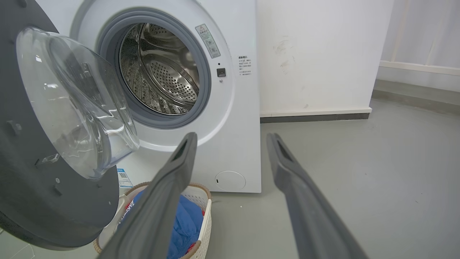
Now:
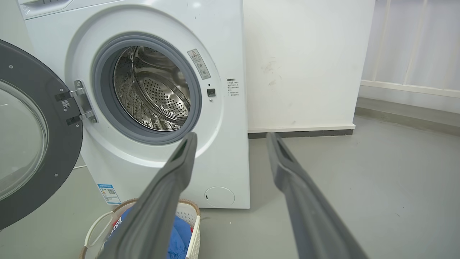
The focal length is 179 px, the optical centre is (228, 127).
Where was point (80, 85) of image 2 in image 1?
[86, 68]
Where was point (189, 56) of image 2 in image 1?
[197, 32]
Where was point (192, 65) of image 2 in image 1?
[201, 43]
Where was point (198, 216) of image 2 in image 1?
[209, 200]
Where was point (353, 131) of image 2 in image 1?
[369, 114]
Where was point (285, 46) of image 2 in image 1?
[299, 23]
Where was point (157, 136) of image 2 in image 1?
[166, 120]
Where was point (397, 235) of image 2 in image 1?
[414, 222]
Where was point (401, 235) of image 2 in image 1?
[419, 222]
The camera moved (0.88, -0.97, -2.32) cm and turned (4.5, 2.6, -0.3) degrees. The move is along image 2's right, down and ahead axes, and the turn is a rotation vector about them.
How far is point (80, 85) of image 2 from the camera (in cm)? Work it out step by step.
In image 1: (86, 68)
Lens distortion: small
With the camera's turn undone = (86, 68) rotated by (-4.5, -2.6, 0.3) degrees = (76, 81)
Shift in x = 76 - 80 = -4 px, too small to triangulate
Depth ≈ 54.0 cm
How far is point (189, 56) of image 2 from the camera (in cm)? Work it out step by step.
In image 1: (197, 32)
Lens distortion: small
With the camera's turn undone = (197, 32) rotated by (-4.5, -2.6, 0.3) degrees = (190, 48)
Shift in y = 48 - 56 = -8 px, too small to triangulate
Depth ≈ 47.2 cm
